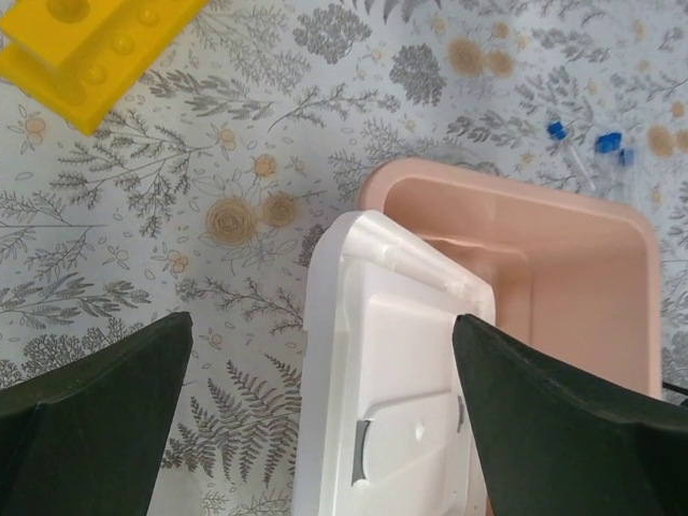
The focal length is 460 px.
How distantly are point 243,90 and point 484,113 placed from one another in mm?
237

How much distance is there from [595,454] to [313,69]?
39.7 centimetres

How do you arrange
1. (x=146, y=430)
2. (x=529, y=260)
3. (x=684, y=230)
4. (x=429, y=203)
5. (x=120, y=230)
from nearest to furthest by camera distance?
(x=146, y=430) < (x=429, y=203) < (x=120, y=230) < (x=529, y=260) < (x=684, y=230)

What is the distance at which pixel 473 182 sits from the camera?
0.889 feet

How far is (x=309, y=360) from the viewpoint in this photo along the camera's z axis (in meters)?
0.18

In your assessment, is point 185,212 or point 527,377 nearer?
point 527,377

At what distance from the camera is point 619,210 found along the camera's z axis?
1.014 ft

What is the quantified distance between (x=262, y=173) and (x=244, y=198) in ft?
0.09

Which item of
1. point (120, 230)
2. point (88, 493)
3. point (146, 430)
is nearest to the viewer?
point (88, 493)

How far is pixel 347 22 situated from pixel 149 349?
1.310ft

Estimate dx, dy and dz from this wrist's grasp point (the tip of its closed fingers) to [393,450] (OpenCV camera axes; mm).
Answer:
(34, 85, 103)

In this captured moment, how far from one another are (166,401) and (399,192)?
18.6 centimetres

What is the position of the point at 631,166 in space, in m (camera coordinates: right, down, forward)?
(0.319, -0.102, 0.520)

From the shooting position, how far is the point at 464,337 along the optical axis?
13.9 centimetres

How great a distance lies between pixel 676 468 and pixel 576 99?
1.758ft

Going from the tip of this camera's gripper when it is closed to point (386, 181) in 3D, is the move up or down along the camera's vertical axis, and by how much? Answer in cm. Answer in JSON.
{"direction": "up", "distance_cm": 6.2}

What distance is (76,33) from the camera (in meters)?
0.26

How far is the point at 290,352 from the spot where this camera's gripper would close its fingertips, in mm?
234

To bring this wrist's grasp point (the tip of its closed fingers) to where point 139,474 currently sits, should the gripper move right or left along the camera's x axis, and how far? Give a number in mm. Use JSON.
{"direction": "left", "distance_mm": 42}

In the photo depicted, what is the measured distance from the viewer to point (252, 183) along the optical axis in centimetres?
37.9

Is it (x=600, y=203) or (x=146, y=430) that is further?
(x=600, y=203)

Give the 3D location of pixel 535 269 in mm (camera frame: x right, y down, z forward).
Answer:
(165, 10, 401)

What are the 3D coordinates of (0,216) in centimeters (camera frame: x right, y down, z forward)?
(-24.3, -2.9, 31.7)

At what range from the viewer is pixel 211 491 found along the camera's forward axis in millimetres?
339

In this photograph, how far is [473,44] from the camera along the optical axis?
1.546 ft

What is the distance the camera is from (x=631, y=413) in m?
0.07
